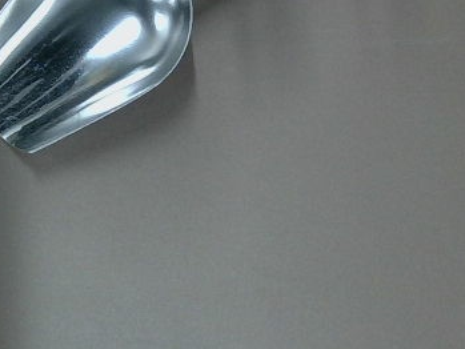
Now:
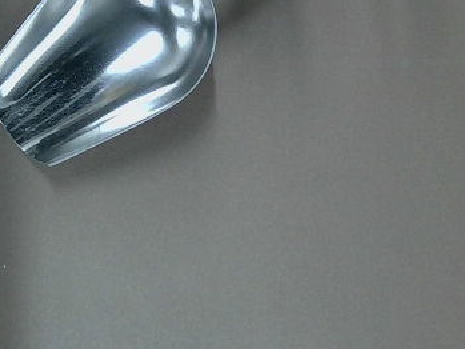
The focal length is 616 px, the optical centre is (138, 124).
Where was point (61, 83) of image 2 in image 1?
[41, 71]
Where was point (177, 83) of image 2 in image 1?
[156, 67]
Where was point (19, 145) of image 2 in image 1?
[0, 134]
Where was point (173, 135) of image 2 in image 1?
[155, 120]
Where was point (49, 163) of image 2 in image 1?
[30, 150]
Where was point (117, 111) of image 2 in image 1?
[97, 96]
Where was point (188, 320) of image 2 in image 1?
[173, 305]
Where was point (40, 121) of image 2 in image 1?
[21, 109]
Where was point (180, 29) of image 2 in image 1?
[158, 14]
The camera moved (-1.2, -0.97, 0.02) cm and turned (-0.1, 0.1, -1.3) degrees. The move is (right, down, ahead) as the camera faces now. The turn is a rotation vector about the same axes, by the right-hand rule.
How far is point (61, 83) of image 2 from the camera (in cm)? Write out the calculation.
Match in image 1: (41, 71)
Lens distortion: small
Without the rotation = (41, 71) rotated by (0.1, -0.1, 1.3) degrees = (41, 68)
Disparity in x = 41 - 61 = -20 px
Pixels from centre = 41 - 138 = -97 px
Depth = (focal length * move right - pixels from centre * move ahead) / disparity = (616 * (-1.2) - (-97) * 0.02) / (-20) = (-739.2 - (-1.94)) / (-20) = -737.26 / (-20) = 36.9 cm
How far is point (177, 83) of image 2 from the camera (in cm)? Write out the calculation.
Match in image 1: (156, 67)
Lens distortion: small
Without the rotation = (156, 67) rotated by (0.1, -0.1, 1.3) degrees = (156, 66)
Disparity in x = 156 - 177 = -21 px
Pixels from centre = 156 - 138 = 18 px
Depth = (focal length * move right - pixels from centre * move ahead) / disparity = (616 * (-1.2) - 18 * 0.02) / (-21) = (-739.2 - 0.36) / (-21) = -739.56 / (-21) = 35.2 cm
